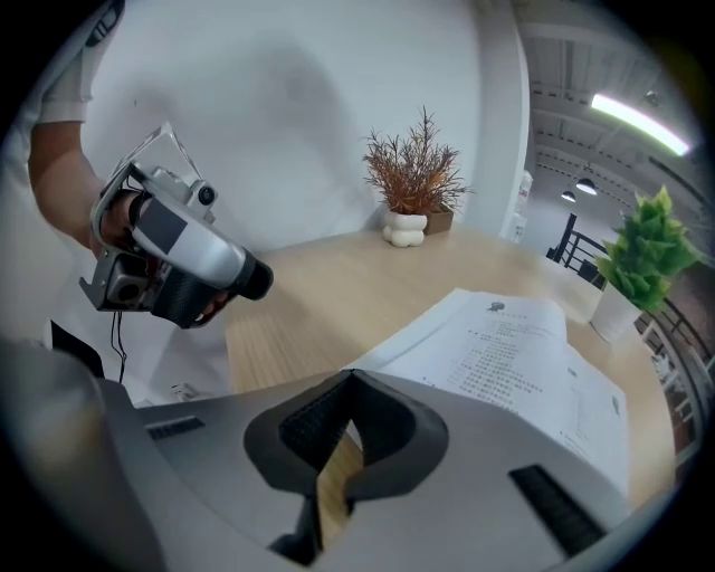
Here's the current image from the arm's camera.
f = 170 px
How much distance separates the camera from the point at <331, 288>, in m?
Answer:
Approximately 0.257 metres.
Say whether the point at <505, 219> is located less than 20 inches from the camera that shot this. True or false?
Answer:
False.
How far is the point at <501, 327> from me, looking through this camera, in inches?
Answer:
Approximately 5.9 inches.
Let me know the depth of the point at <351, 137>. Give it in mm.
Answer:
Approximately 371 millimetres.
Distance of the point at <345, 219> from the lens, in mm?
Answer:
Approximately 492 millimetres.
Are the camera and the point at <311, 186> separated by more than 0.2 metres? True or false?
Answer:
True.
